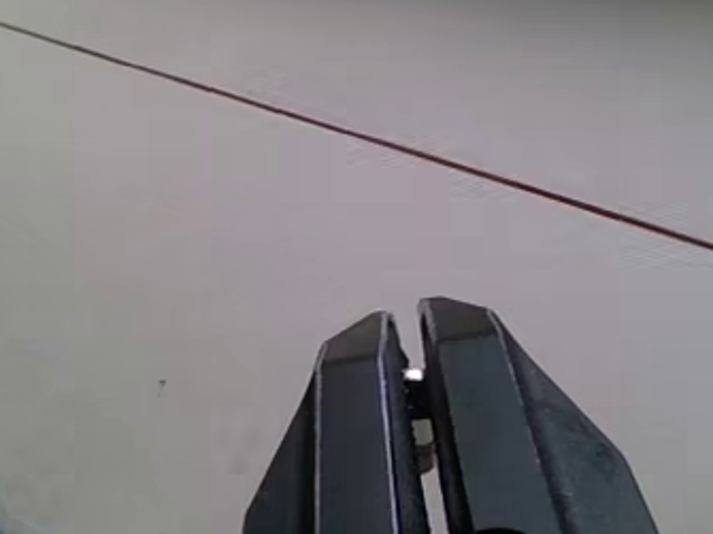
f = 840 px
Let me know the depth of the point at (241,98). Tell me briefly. Somewhere near 30.5 centimetres.
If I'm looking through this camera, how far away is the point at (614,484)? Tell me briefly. About 6.9 centimetres.
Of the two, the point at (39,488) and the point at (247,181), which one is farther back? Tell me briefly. Probably the point at (247,181).
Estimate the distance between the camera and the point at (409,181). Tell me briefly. It's roughly 25.2 centimetres from the lens.
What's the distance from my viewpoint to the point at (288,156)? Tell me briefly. 27.6 centimetres or so.
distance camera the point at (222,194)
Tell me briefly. Close to 27.2 centimetres.
